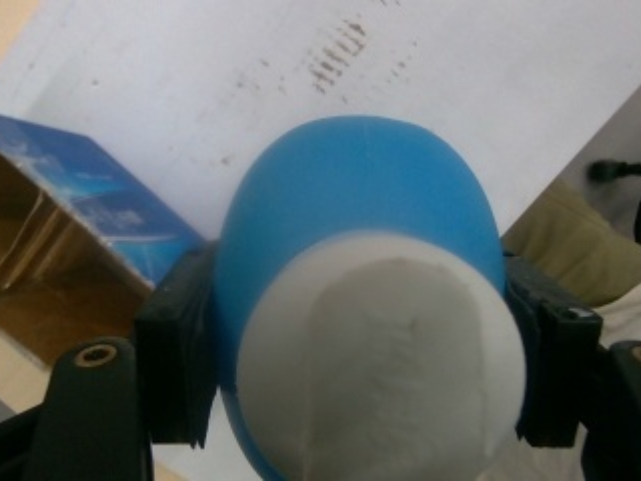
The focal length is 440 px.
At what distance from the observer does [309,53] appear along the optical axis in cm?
42.3

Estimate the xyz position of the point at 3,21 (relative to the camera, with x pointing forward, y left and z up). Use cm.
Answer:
(44.1, 33.5, 23.1)

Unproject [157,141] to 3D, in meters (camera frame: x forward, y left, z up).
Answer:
(0.437, 0.167, 0.101)

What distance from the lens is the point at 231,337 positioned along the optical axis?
82mm

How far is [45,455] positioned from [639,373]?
8.6cm

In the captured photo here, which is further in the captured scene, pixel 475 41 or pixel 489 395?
pixel 475 41

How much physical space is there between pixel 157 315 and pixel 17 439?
0.094 feet

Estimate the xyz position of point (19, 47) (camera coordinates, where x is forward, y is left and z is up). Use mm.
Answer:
(431, 310, 199)

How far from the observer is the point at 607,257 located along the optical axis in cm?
54.0

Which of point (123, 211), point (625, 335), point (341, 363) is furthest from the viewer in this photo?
point (625, 335)

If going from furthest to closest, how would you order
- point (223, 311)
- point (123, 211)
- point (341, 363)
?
point (123, 211), point (223, 311), point (341, 363)

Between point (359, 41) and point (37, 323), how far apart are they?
37.3cm

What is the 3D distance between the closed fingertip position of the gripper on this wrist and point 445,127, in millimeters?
354

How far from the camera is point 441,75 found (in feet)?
1.384

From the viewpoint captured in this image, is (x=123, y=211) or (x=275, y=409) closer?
(x=275, y=409)

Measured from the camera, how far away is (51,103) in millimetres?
436

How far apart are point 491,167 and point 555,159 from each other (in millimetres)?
61

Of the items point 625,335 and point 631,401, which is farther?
point 625,335

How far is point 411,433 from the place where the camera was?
0.201 feet

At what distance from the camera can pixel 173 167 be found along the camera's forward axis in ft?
1.439

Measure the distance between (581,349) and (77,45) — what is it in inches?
19.97

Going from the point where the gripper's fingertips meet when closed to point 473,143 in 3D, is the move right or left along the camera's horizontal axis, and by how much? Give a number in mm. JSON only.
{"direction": "right", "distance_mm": 143}

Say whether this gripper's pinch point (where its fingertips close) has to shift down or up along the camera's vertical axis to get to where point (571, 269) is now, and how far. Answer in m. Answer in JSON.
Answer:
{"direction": "down", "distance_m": 0.028}

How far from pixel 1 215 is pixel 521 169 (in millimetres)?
497

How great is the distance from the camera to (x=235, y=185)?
438 mm

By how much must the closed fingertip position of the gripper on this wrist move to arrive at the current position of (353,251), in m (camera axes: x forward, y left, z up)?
(-0.050, 0.000, 0.006)

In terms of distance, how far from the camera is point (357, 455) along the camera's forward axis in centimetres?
6.1
